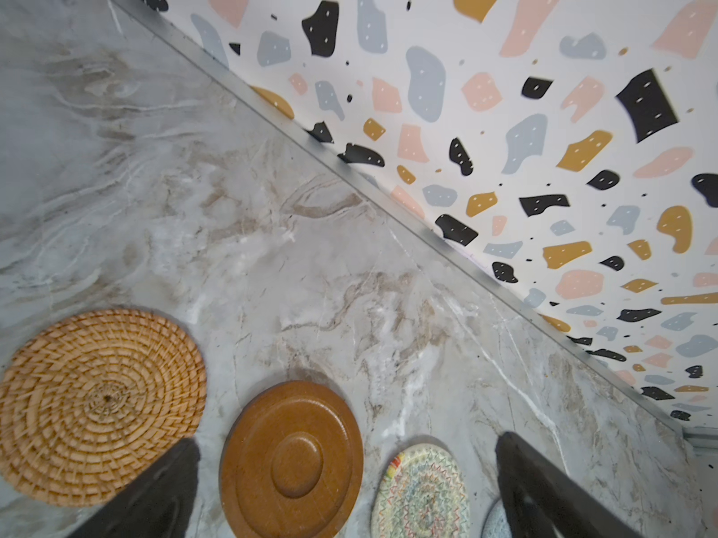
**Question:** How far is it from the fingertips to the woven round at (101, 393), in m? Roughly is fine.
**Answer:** 0.18 meters

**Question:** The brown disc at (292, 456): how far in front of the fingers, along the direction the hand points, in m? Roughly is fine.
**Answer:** 0.09 meters

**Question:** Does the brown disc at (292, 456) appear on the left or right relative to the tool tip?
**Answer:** left

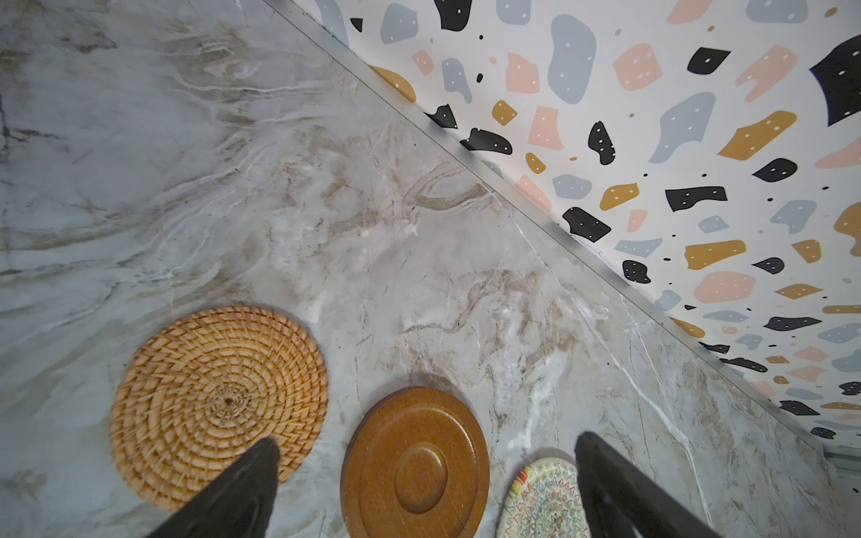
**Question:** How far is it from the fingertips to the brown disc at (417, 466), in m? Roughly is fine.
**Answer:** 0.14 meters

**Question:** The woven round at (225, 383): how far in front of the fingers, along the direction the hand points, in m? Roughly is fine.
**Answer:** 0.07 meters

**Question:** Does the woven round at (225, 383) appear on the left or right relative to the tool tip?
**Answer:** left

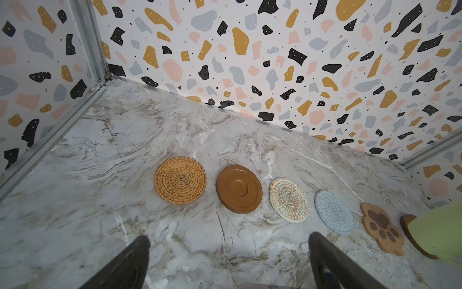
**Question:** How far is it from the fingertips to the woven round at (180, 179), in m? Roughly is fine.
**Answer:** 0.27 meters

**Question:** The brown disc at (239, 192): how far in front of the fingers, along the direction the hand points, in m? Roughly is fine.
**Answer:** 0.23 meters

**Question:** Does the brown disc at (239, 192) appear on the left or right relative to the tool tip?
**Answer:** right

